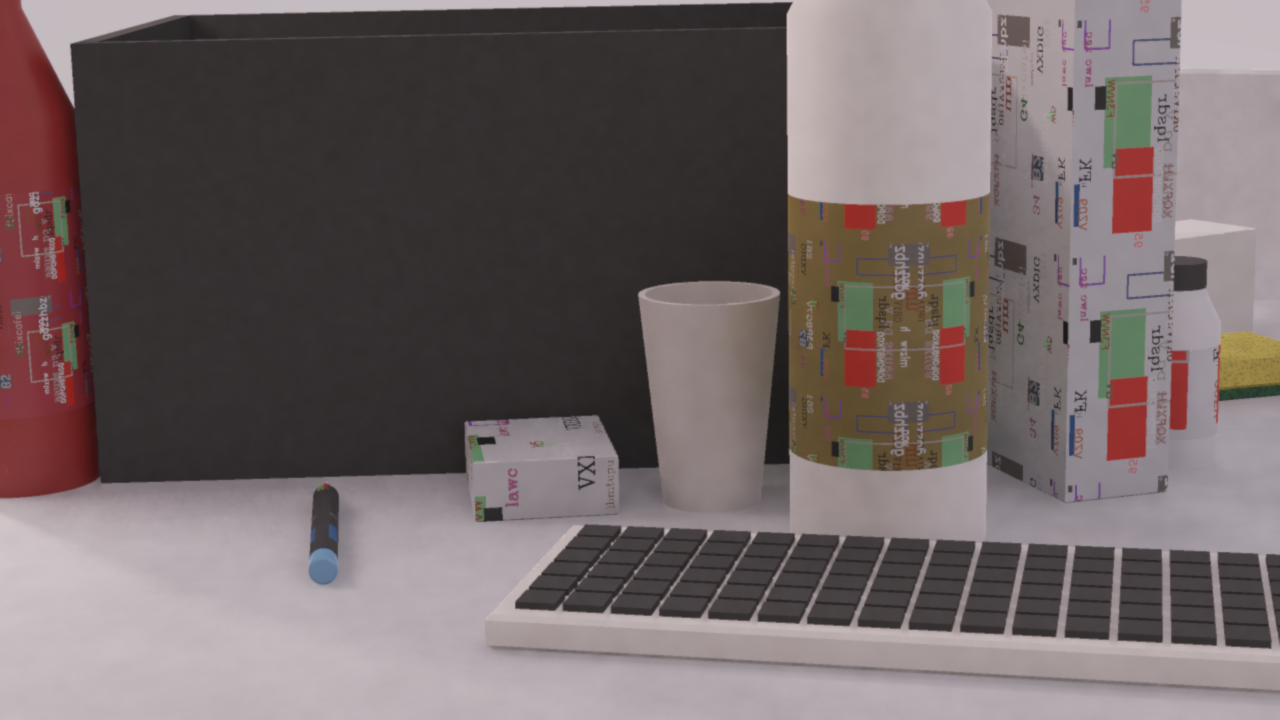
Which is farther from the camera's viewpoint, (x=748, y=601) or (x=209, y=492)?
(x=209, y=492)

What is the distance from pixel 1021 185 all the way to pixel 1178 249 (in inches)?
13.91

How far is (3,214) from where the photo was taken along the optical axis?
106.4 centimetres

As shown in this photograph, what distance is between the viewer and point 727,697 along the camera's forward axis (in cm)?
79.6

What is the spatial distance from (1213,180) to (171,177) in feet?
6.147

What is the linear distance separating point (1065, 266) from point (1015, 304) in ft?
0.181

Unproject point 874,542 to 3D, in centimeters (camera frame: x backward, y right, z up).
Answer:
(-92.6, 9.8, -7.6)

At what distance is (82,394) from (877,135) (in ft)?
1.425

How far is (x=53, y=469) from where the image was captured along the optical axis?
1.096m

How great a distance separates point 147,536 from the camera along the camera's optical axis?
1.019 m

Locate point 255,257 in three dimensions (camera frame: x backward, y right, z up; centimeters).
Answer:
(-109.6, -19.0, 5.1)

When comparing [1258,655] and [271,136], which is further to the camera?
[271,136]

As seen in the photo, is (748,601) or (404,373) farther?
(404,373)

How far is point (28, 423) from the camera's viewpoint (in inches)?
42.75

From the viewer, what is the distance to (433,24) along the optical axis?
1.362 m

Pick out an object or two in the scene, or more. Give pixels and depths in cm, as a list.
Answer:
- cup (710, 389): 102.1 cm

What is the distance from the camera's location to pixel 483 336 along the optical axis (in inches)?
43.64

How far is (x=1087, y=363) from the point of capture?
1032 millimetres
